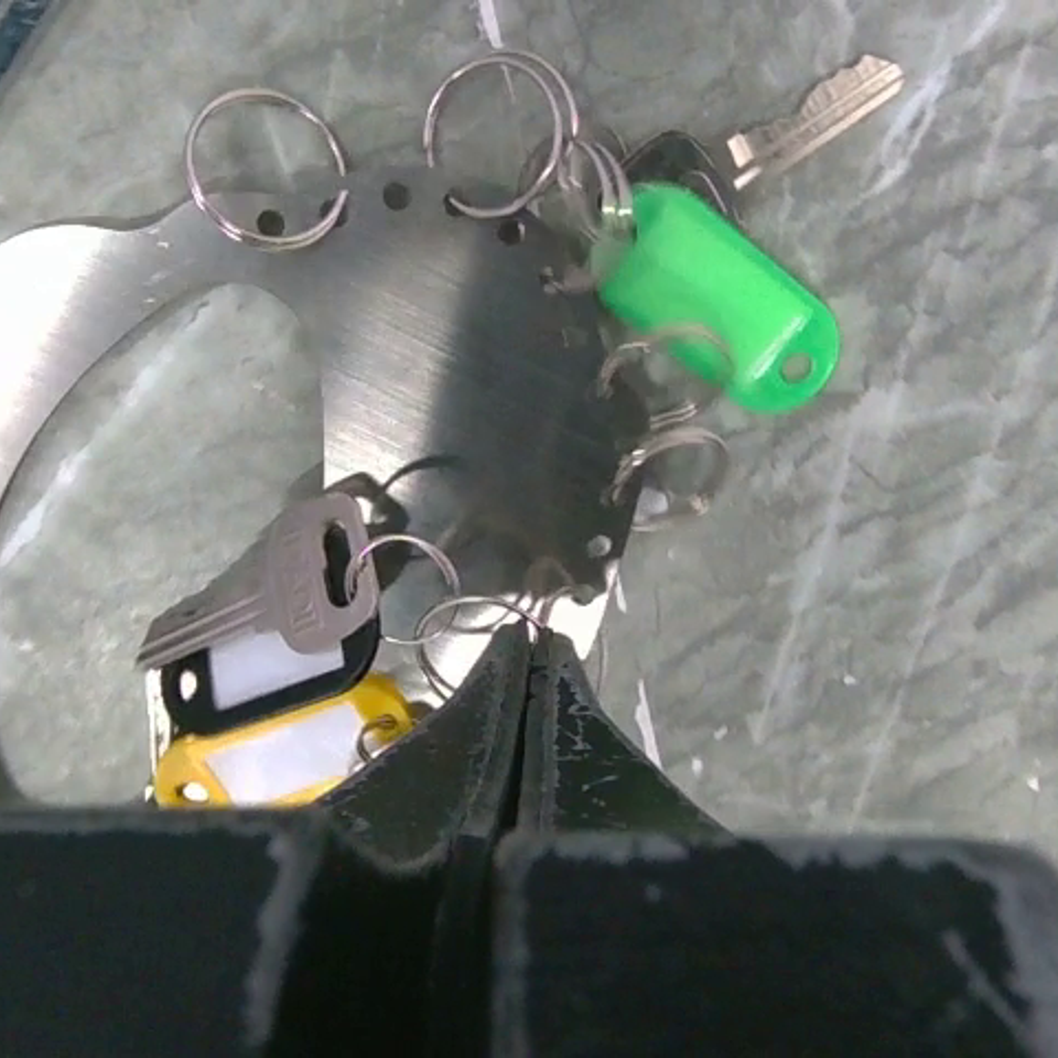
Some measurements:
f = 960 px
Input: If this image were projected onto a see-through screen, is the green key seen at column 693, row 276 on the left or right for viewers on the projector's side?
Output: right
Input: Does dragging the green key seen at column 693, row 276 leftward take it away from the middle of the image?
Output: no
